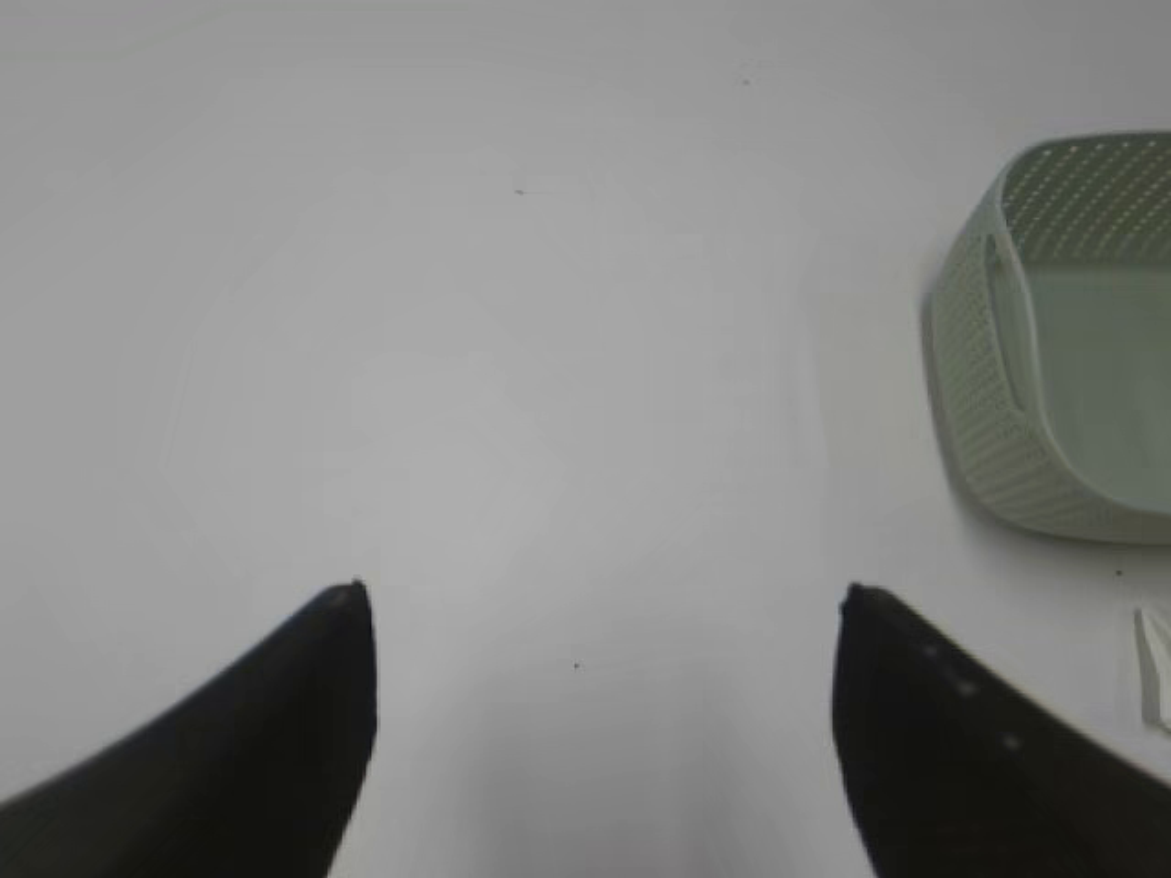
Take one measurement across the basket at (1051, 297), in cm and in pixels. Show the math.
Actual span ≈ 16.1 cm
Edge pixels: (1048, 143), (1048, 533)
Span in the image = 533 - 143 = 390 px
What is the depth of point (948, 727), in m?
0.086
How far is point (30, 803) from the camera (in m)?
0.070
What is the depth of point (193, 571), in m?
0.357
